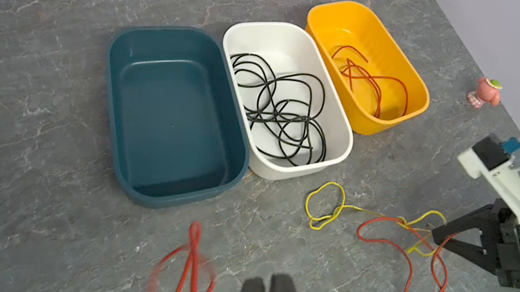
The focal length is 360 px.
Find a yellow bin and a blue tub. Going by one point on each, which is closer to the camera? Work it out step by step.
Yellow bin: pixel (343, 24), depth ≈ 73.4 cm
Blue tub: pixel (180, 150), depth ≈ 50.8 cm
Compare the depths: 50.8 < 73.4
Answer: blue tub
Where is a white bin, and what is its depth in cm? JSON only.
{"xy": [275, 40], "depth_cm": 63.3}
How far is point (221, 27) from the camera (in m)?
0.658
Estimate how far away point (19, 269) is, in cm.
39.0
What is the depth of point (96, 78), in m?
0.531
